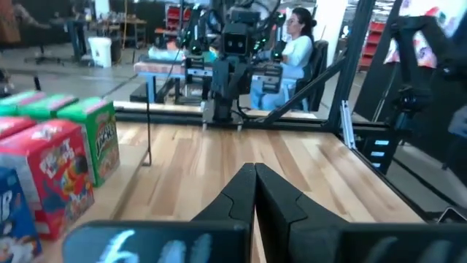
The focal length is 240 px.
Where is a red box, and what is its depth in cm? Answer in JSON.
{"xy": [44, 150], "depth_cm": 24.5}
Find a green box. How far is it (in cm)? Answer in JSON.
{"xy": [91, 112], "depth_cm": 33.1}
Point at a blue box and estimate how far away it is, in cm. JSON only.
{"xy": [20, 244], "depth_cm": 21.2}
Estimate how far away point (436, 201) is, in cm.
190.4
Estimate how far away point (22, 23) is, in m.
4.467
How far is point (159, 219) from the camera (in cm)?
37.9
